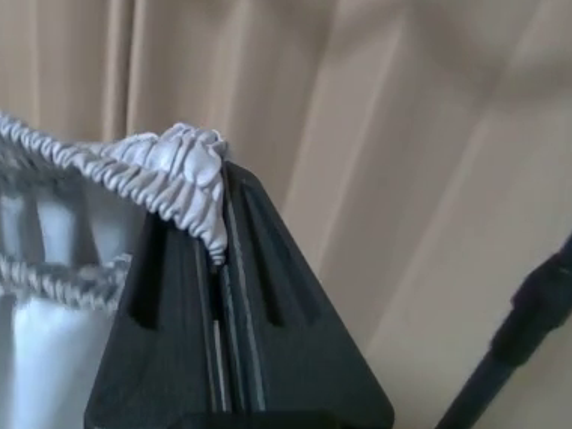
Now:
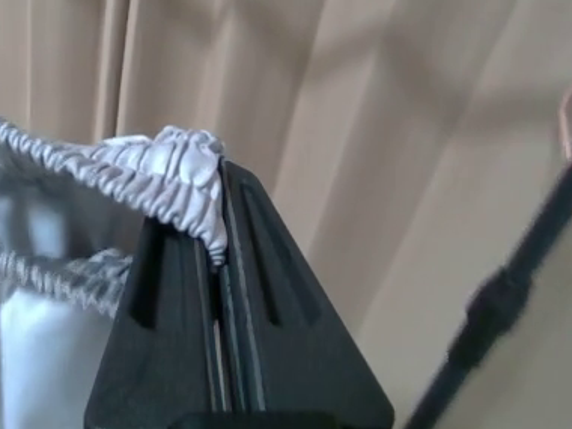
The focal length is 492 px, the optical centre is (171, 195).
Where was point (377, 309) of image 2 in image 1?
[405, 294]
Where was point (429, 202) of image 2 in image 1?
[462, 181]
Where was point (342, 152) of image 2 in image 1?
[367, 130]
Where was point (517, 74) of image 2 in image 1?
[561, 38]
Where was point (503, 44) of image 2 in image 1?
[546, 5]
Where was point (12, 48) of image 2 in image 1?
[18, 33]
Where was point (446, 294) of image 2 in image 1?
[480, 277]
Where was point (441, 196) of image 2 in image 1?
[475, 174]
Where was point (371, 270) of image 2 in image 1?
[398, 253]
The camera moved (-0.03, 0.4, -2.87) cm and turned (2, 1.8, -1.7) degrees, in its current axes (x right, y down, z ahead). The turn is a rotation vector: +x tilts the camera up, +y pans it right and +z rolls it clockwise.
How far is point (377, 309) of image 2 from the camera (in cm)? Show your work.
Same point in image 1: (405, 294)
Lens distortion: small
Corrected for the turn = (405, 294) rotated by (-2, -1.8, 1.7) degrees = (385, 317)
Disparity in x = 385 − 377 = 8 px, too small to triangulate
Depth by eye ≈ 73.4 cm
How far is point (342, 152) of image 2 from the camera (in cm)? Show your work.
Same point in image 1: (367, 130)
Lens distortion: small
Corrected for the turn = (367, 130) rotated by (-2, -1.8, 1.7) degrees = (350, 154)
Disparity in x = 350 − 342 = 8 px, too small to triangulate
Depth by eye ≈ 60.9 cm
